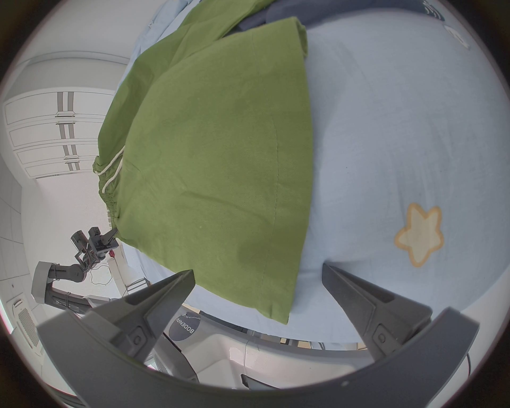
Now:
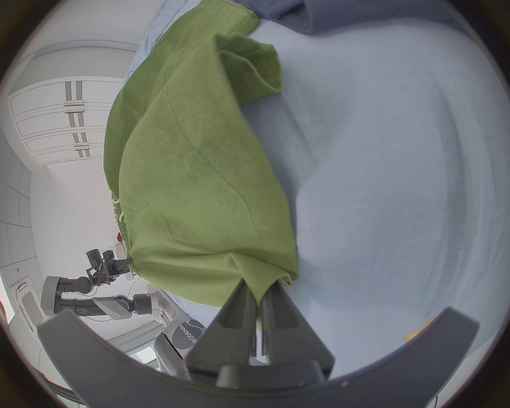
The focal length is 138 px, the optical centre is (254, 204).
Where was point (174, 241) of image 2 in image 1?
[171, 205]
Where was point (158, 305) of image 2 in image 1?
hidden
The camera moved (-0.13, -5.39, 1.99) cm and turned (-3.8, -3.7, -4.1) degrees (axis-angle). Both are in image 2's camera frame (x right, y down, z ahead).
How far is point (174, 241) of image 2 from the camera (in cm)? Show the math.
Same point in image 1: (171, 205)
Lens distortion: too large to triangulate
Estimated depth ~ 13.1 cm
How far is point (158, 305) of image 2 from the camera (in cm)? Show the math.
Same point in image 1: hidden, so can't triangulate
Estimated depth ~ 35.2 cm
